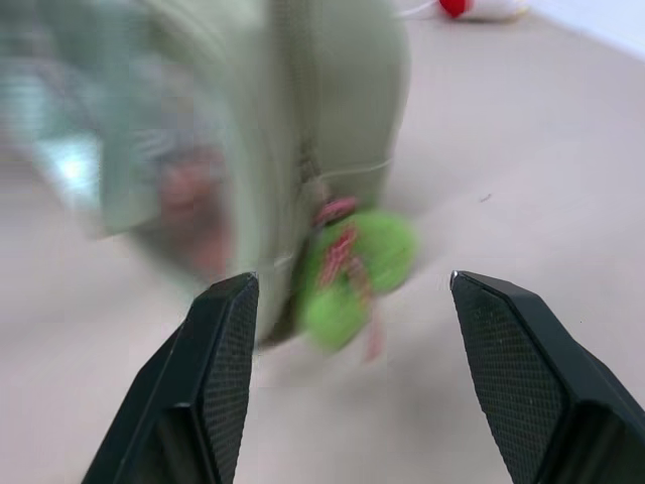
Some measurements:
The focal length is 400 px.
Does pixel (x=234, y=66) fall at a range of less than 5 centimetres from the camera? no
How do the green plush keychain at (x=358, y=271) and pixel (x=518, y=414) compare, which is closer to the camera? pixel (x=518, y=414)
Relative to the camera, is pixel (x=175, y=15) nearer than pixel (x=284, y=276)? yes
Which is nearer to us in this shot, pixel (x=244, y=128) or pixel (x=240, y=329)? pixel (x=240, y=329)
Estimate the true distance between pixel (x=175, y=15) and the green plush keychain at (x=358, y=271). 13.7 centimetres
